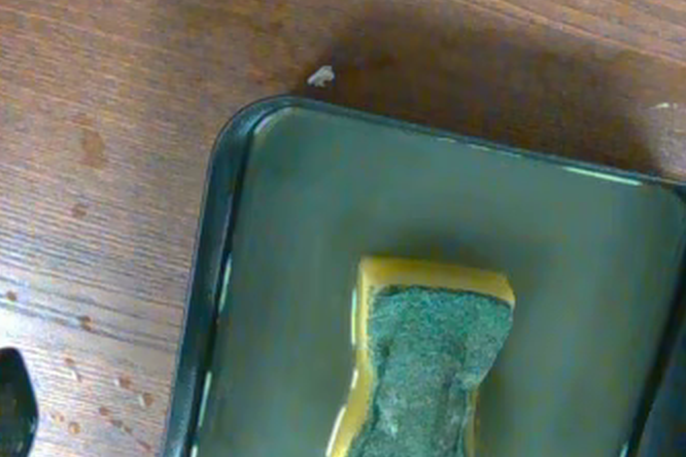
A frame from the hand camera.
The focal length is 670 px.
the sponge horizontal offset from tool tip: 2.3 centimeters right
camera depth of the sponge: 23.1 centimeters
